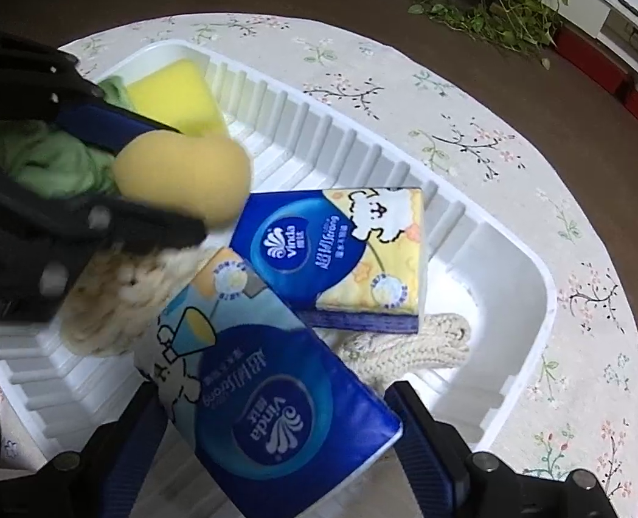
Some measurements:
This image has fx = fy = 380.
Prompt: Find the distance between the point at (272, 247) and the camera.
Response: 5.3 inches

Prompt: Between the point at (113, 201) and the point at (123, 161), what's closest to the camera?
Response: The point at (113, 201)

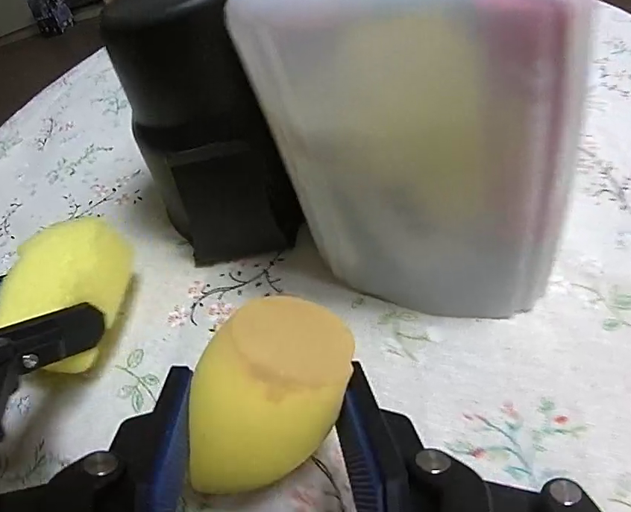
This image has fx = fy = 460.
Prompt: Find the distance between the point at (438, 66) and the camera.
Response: 4.0 inches

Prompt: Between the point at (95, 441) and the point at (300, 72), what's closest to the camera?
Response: The point at (300, 72)

